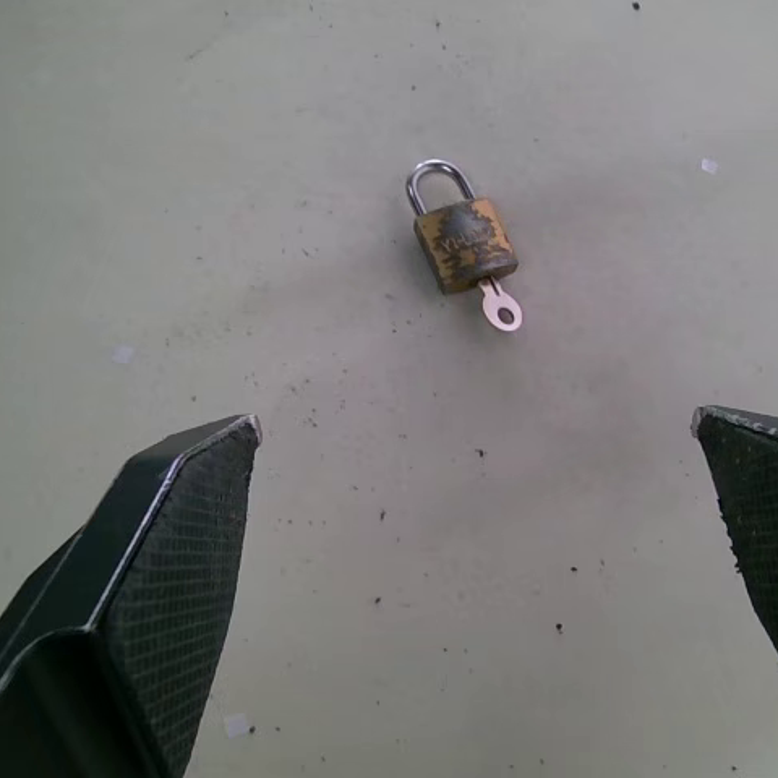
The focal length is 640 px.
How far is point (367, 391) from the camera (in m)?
0.18
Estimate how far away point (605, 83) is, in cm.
21.6
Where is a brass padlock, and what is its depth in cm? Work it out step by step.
Pixel: (462, 239)
Endpoints: (430, 263), (504, 230)
Size in the image = √((504 − 430)² + (263 − 230)²) = 81 px
Physical size ≈ 2.4 cm
Depth = focal length × physical size / size in the image = 640 × 2.4 / 81 = 19.0 cm
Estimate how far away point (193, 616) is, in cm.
7.3
